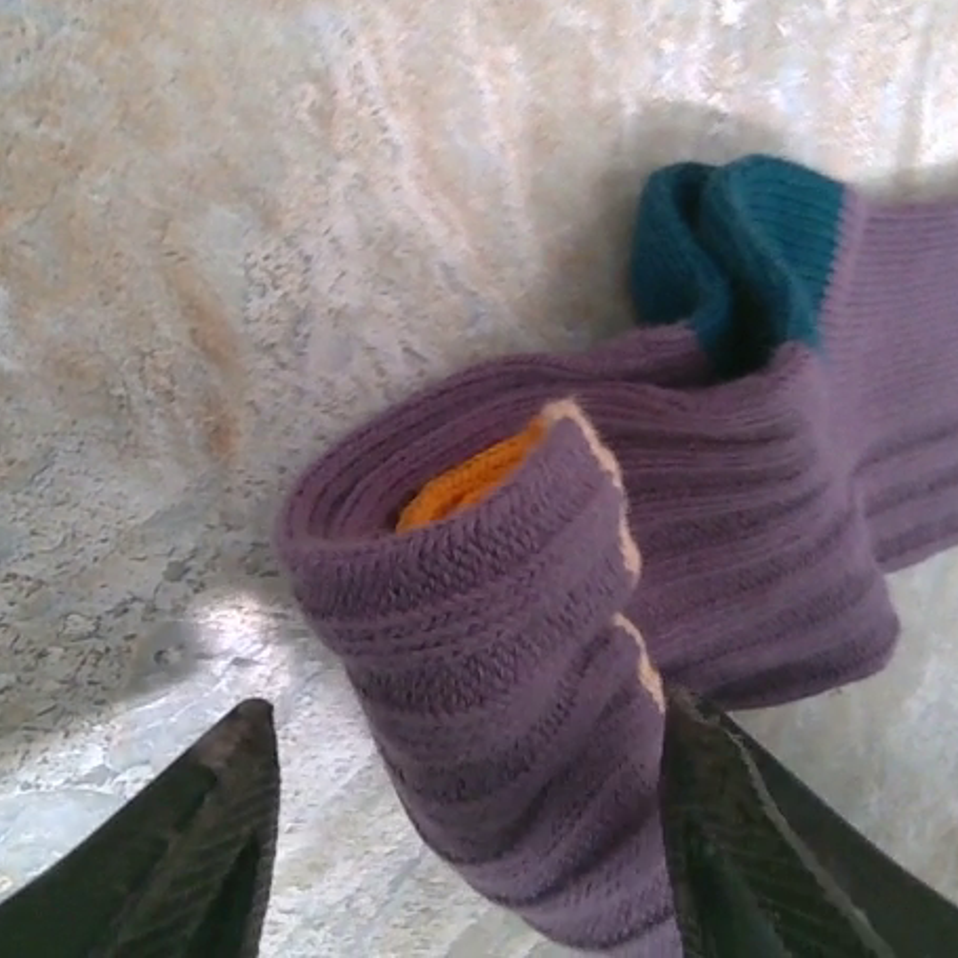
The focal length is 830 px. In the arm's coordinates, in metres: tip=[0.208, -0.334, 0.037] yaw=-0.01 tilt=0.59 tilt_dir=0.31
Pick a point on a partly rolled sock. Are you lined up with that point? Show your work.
Partly rolled sock: pixel (716, 495)
Going straight down, the gripper lands at: (472, 740)
Error right in the picture ~ 0.053 m
Error up in the picture ~ 0.016 m
Picture right, in the arm's axes = (cos(yaw), sin(yaw)) = (cos(-0.01), sin(-0.01)) = (1.000, -0.010)
Picture up, in the arm's axes = (-sin(yaw), cos(yaw)) = (0.010, 1.000)
Move = error right * picture right + error up * picture up = 0.053 * (1.000, -0.010) + 0.016 * (0.010, 1.000) = (0.053, 0.015) m
Target = tip + move = (0.208, -0.334) + (0.053, 0.015) = (0.261, -0.319) m
Length of the move = sqrt(0.053**2 + 0.015**2) = 0.055 m
Lined up (within 0.02 m)? 0.055 >= 0.02, so no
